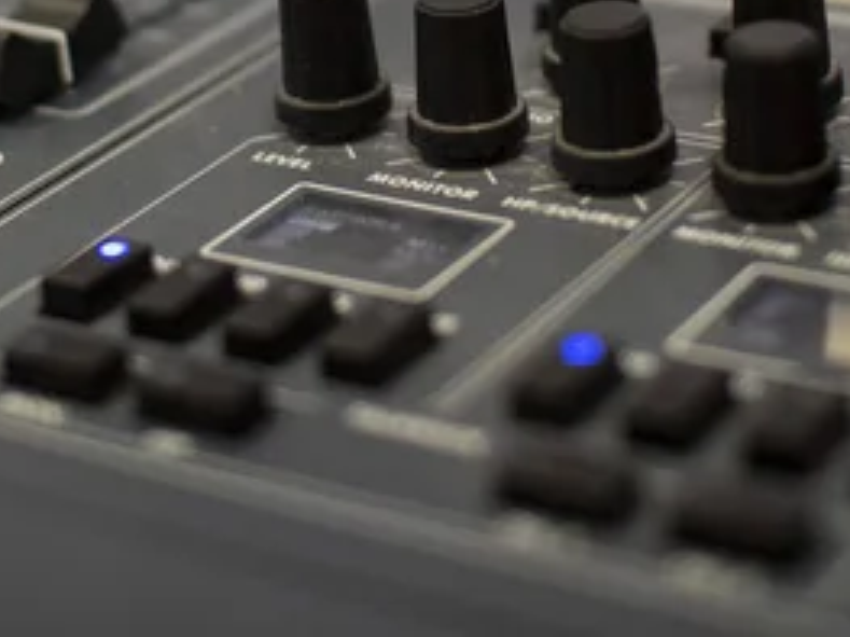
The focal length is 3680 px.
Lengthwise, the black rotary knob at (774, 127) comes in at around 18 millimetres.
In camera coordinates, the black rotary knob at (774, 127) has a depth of 343 millimetres.
